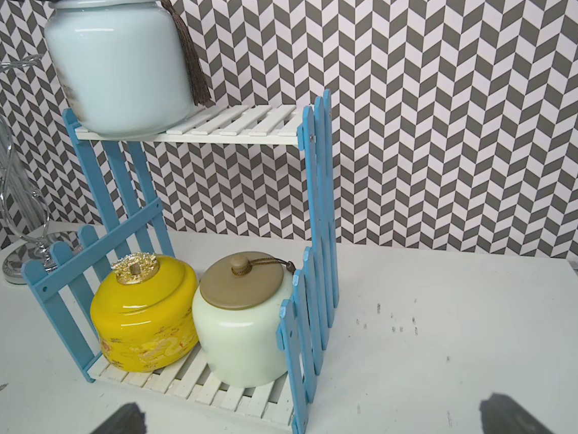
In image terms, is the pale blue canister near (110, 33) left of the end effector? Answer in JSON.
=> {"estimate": true}
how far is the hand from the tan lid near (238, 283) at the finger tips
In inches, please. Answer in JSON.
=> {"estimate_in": 11.6}
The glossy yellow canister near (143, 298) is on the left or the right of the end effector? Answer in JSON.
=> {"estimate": "left"}
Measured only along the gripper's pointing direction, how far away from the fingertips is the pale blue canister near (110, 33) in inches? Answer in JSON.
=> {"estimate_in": 11.2}
